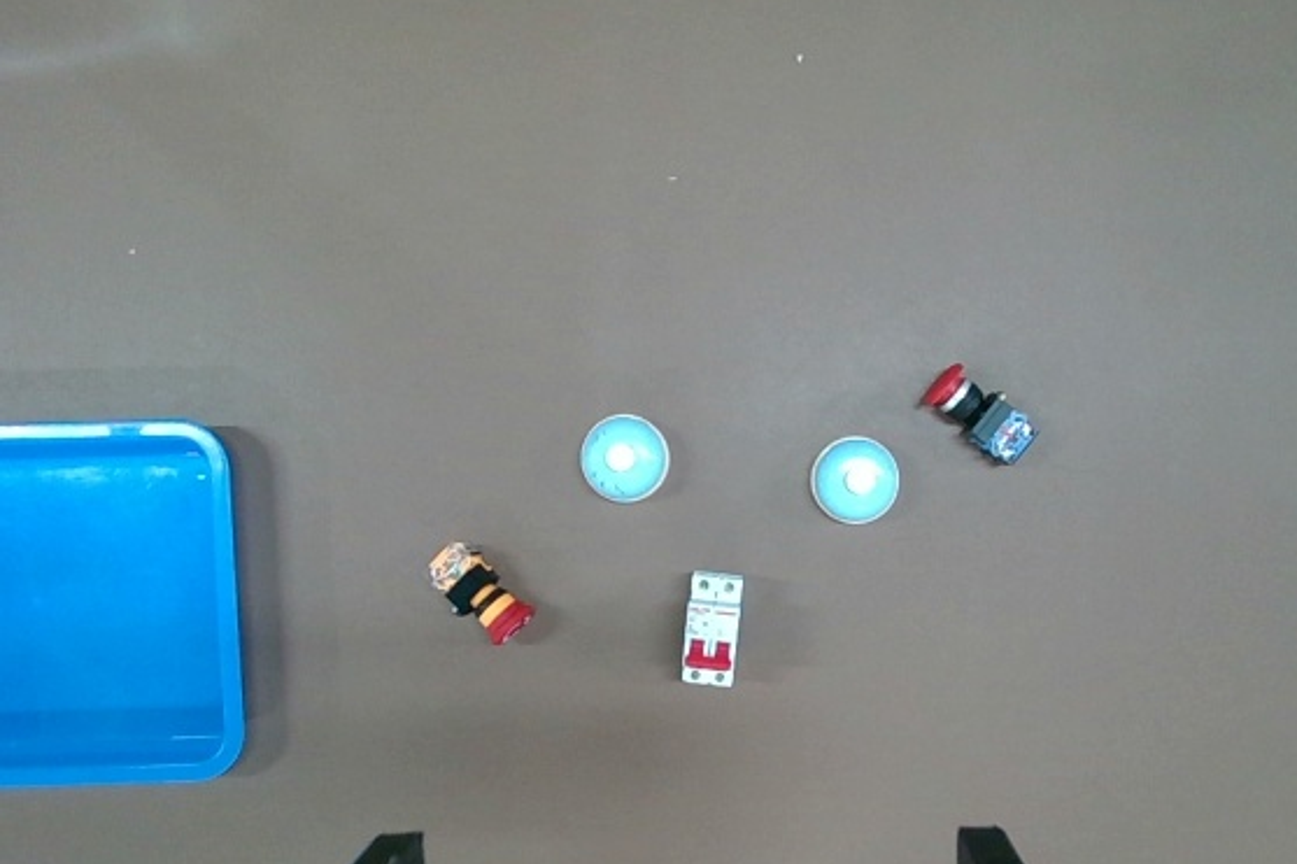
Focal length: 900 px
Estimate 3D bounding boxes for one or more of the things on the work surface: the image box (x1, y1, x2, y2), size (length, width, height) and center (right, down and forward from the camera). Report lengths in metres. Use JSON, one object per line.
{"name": "white circuit breaker", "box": [682, 571, 743, 687], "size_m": [0.074, 0.036, 0.067], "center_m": [0.046, 0.136, 0.628]}
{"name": "light blue round disc", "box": [810, 435, 899, 524], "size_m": [0.058, 0.058, 0.036], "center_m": [0.147, 0.034, 0.636]}
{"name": "light blue round disc", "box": [580, 415, 671, 503], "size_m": [0.058, 0.058, 0.033], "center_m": [-0.015, 0.020, 0.657]}

